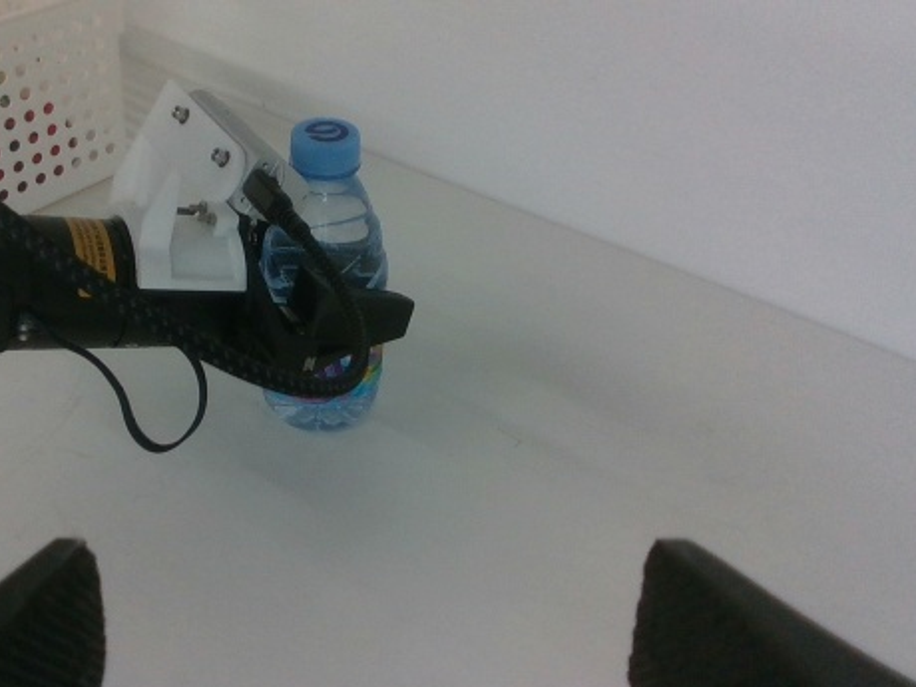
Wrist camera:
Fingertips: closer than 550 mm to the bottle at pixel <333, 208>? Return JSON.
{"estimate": true}

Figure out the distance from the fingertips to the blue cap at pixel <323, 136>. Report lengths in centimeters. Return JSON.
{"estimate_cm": 31.2}

